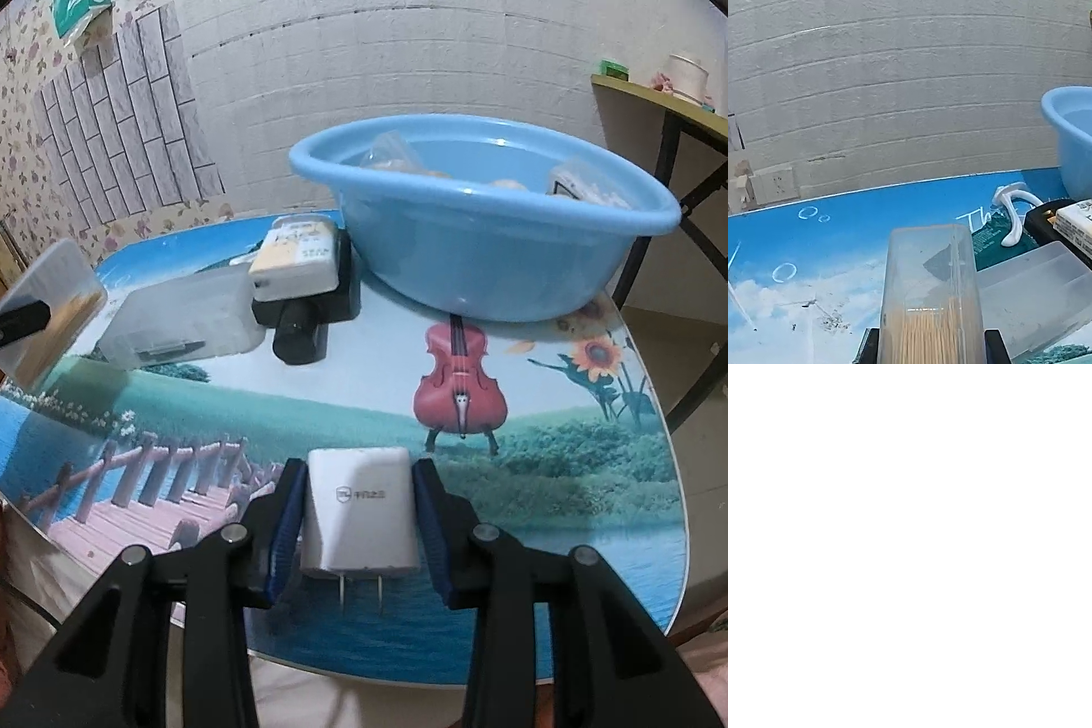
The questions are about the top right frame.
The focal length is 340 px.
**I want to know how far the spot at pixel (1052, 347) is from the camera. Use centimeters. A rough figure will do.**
18cm

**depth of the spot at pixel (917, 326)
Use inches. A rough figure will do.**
4in

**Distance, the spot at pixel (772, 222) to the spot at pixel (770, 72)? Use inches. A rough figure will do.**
19in

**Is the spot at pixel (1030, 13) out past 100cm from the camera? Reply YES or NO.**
NO

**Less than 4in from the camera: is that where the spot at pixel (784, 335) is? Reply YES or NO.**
NO

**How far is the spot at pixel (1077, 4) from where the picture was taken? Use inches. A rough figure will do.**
28in

